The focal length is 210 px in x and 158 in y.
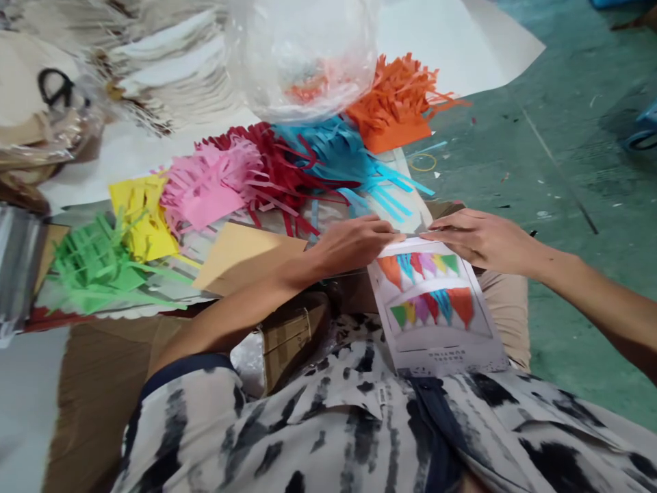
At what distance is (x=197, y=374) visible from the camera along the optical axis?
229 mm

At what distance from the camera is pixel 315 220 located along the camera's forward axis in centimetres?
39.4

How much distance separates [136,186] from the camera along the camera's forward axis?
483 millimetres

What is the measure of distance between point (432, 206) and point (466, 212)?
61.4 centimetres

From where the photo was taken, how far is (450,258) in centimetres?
30.6

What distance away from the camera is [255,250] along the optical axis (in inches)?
15.97

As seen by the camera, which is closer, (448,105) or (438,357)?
(438,357)

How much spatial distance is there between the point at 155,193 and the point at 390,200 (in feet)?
1.491

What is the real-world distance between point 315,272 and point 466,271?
0.218 meters

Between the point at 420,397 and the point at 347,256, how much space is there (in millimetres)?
221

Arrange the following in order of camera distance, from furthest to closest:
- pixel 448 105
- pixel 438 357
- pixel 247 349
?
pixel 247 349 → pixel 448 105 → pixel 438 357

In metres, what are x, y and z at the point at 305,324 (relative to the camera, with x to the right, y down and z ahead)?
(-0.071, 0.319, 0.674)

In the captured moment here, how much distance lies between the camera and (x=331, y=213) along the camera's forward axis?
39.8 cm

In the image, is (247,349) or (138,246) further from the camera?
(247,349)

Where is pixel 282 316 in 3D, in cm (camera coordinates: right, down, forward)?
(-12.0, 24.4, 57.2)

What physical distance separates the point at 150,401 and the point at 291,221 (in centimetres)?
32.8

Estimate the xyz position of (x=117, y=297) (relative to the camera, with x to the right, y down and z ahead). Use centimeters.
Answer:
(-39.6, 12.8, 43.6)

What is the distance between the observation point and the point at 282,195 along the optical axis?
1.295 feet

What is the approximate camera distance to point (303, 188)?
392 mm

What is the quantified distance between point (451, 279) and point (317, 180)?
12.10 inches

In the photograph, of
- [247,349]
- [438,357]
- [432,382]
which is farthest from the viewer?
[247,349]

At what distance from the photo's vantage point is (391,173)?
0.374 metres
